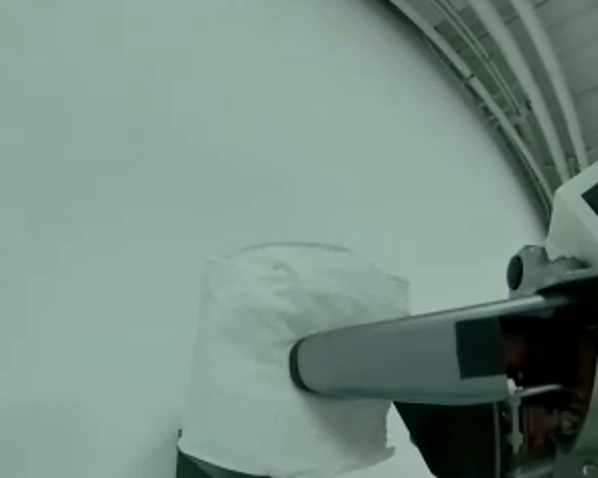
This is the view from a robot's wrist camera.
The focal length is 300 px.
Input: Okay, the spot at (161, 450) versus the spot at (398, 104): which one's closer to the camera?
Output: The spot at (161, 450)
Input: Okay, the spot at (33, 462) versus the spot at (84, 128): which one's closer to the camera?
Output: The spot at (33, 462)
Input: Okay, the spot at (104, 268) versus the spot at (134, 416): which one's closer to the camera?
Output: The spot at (134, 416)
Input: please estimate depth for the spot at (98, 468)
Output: 160 mm
